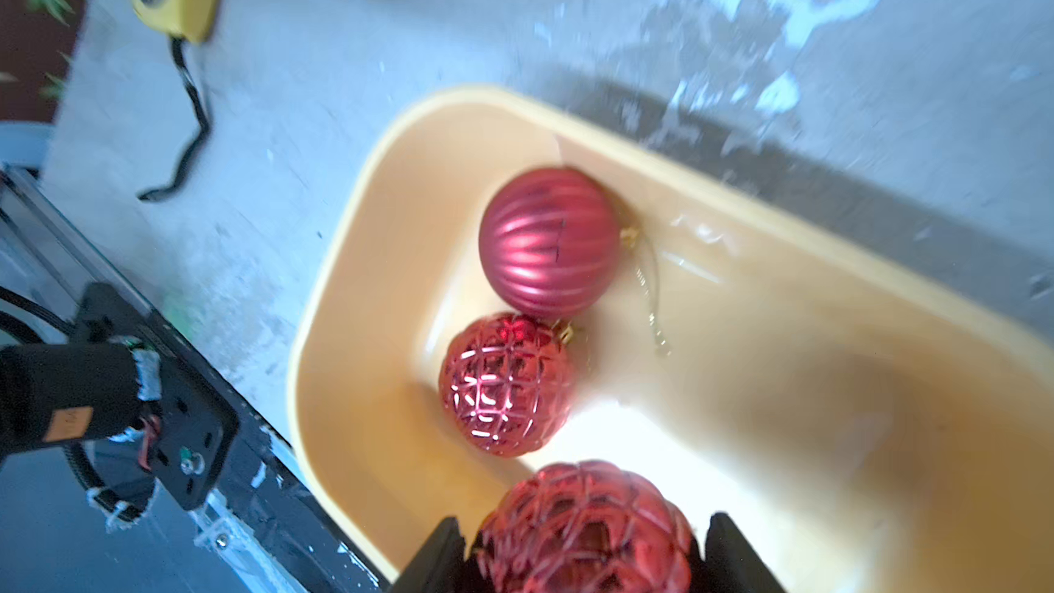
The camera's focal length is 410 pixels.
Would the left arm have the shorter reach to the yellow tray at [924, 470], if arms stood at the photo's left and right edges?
no

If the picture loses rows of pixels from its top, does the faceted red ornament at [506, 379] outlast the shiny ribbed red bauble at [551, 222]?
yes

